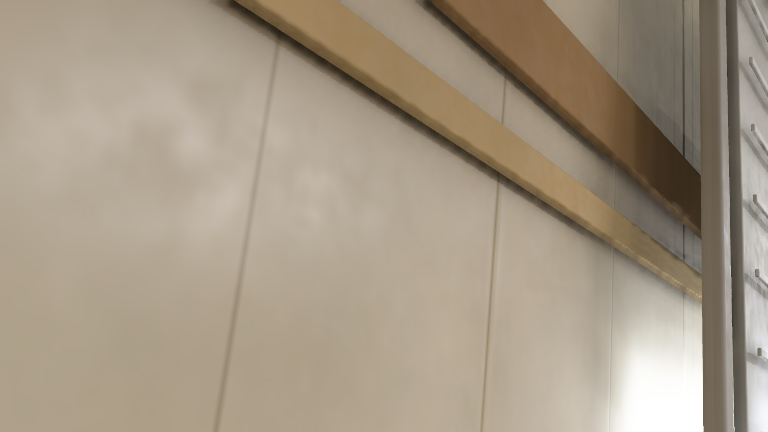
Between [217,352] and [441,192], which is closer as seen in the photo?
[217,352]

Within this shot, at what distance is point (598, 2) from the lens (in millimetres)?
969

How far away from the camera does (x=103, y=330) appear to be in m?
0.37

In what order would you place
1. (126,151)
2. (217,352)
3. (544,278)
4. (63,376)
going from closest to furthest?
(63,376), (126,151), (217,352), (544,278)

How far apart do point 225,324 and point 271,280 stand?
45 millimetres

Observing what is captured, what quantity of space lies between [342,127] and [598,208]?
43.2cm

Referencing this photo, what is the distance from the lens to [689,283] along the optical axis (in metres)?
1.12

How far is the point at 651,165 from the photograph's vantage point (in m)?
1.02

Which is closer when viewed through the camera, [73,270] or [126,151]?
[73,270]

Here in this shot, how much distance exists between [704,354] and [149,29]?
676 mm

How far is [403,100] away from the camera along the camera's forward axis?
1.861 feet

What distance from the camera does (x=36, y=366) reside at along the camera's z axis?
34.4 centimetres

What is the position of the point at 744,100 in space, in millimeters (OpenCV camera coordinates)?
(457, -146, 929)

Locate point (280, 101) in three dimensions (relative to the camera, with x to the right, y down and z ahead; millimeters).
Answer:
(-69, -76, 486)

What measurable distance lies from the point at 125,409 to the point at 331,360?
159 millimetres

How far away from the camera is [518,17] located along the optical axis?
0.73 meters

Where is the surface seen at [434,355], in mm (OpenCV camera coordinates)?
(42, 115, 603)

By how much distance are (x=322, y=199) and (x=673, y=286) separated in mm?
793

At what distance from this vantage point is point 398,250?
576mm

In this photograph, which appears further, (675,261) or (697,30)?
(697,30)

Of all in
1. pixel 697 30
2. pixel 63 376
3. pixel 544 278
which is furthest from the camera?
pixel 697 30

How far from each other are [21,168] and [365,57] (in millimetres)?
259

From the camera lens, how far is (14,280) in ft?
1.11
